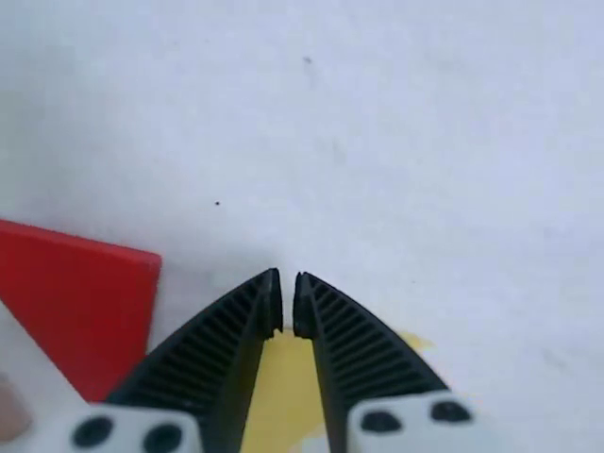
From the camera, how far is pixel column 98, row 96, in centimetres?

I'd estimate 12.9 cm.

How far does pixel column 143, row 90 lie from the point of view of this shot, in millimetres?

I'd say 128 mm.

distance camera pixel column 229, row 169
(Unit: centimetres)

Estimated at 13.3 cm.

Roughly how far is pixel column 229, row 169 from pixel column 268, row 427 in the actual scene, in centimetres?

That's roughly 9.3 cm.

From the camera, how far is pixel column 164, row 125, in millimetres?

It's roughly 131 mm from the lens.

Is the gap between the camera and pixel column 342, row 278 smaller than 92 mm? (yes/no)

No.

